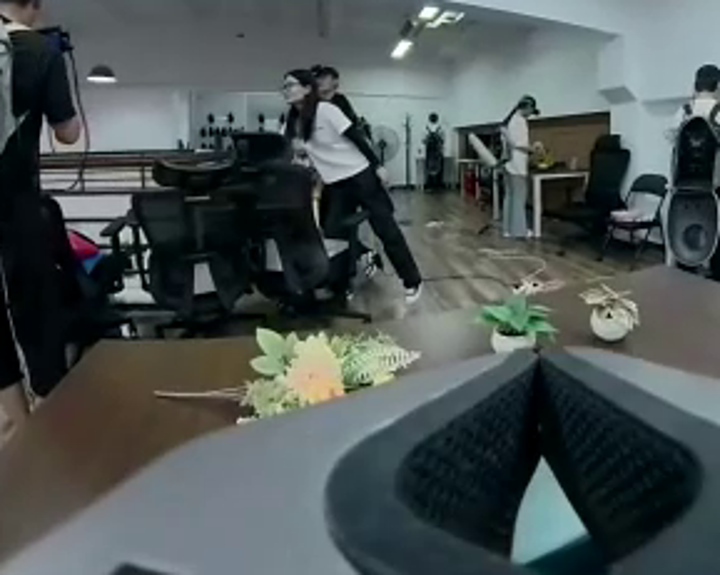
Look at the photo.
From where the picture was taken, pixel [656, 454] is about 0.06 m away.
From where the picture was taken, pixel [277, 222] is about 1.88 m away.
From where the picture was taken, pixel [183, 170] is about 1.68 m away.
